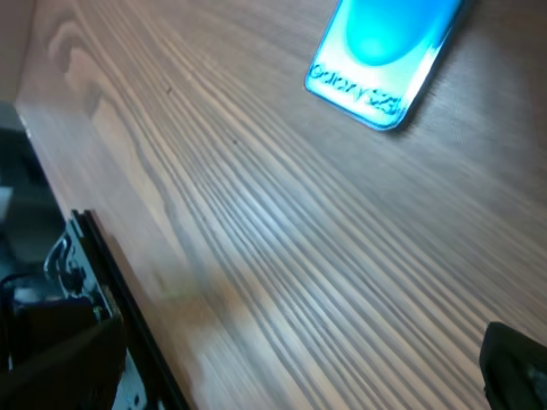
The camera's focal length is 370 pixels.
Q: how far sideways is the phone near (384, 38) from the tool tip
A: 4.0 cm right
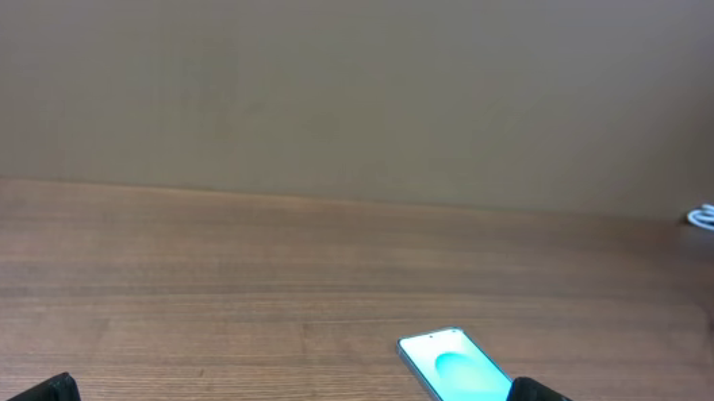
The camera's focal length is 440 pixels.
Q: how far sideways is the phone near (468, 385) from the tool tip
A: 13.1 cm right
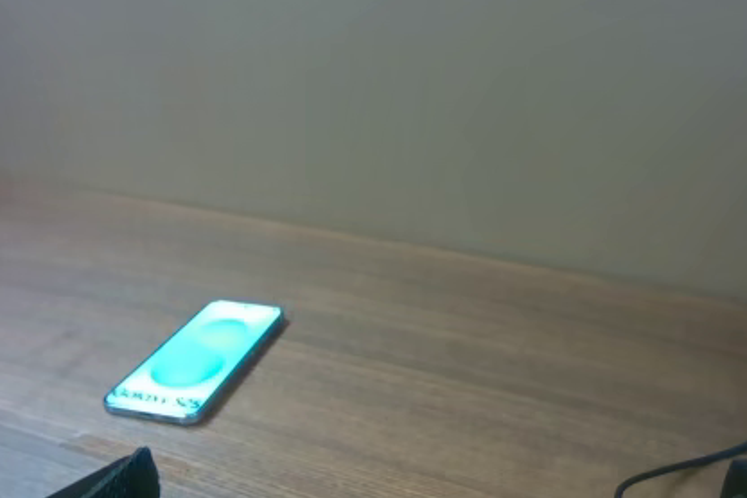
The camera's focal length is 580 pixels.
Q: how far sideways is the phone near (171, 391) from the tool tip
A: 18.1 cm left
